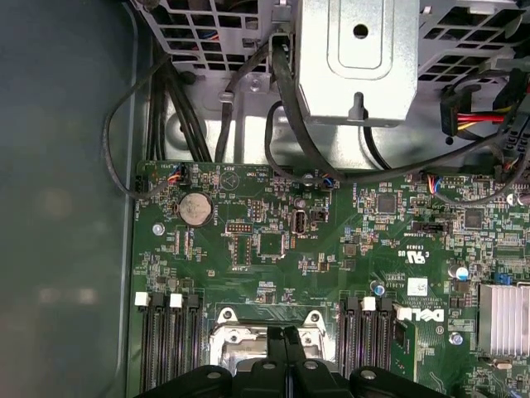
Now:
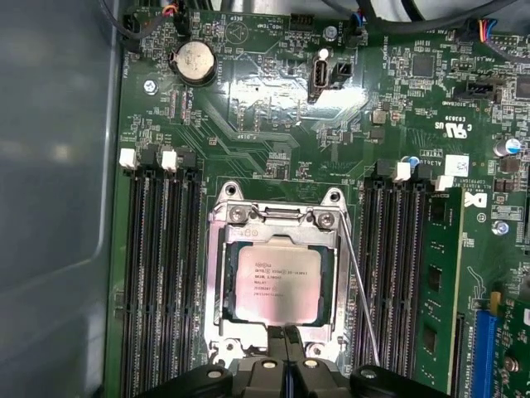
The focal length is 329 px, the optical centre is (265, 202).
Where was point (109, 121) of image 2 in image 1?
[124, 261]
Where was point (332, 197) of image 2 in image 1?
[313, 318]
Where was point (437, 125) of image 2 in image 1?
[400, 253]
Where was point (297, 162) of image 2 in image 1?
[283, 288]
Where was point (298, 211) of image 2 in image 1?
hidden
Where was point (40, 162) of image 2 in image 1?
[76, 335]
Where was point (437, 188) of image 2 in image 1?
[398, 317]
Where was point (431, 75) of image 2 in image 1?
[393, 211]
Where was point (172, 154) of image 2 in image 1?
[178, 296]
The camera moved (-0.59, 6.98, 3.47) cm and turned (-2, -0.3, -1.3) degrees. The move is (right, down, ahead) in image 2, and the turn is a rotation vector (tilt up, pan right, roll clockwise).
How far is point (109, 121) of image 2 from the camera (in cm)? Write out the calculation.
Match in image 1: (124, 261)
Lens distortion: small
With the camera's turn undone = (124, 261) rotated by (2, 0.3, 1.3) degrees = (126, 246)
Shift in y = 246 − 121 = 125 px
Pixels from centre = 246 − 202 = 44 px
Depth = (focal length × move down − pixels from centre × move ahead) ÷ shift = (329 × 6.98 − 44 × 3.47) ÷ 125 = (2296.42 − 152.68) ÷ 125 = 2143.74 ÷ 125 = 17.1 cm
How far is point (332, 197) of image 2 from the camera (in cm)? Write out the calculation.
Match in image 1: (313, 318)
Lens distortion: small
With the camera's turn undone = (313, 318) rotated by (2, 0.3, 1.3) degrees = (312, 306)
Shift in y = 306 − 197 = 109 px
Pixels from centre = 306 − 202 = 104 px
Depth = (focal length × move down − pixels from centre × move ahead) ÷ shift = (329 × 6.98 − 104 × 3.47) ÷ 109 = (2296.42 − 360.88) ÷ 109 = 1935.54 ÷ 109 = 17.8 cm
